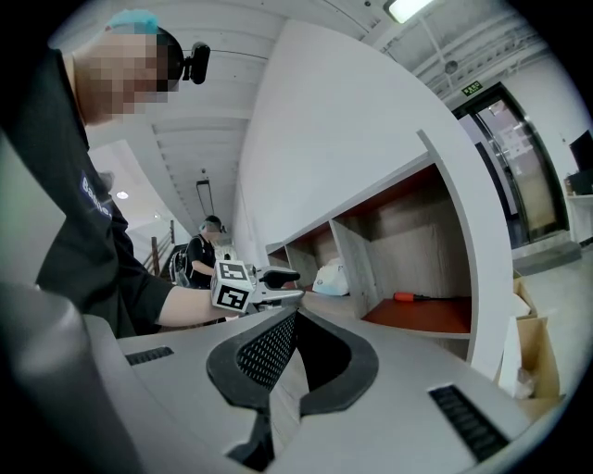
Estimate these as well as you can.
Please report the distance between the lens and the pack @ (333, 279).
Approximately 38.8 cm.
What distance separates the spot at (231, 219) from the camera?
375.2 cm.
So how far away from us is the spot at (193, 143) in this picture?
Depth: 136.4 cm.
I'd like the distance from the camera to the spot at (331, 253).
About 55.4 cm from the camera.
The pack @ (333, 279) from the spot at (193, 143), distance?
They're about 220.1 cm apart.
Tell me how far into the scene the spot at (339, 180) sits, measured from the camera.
46.3 cm from the camera.
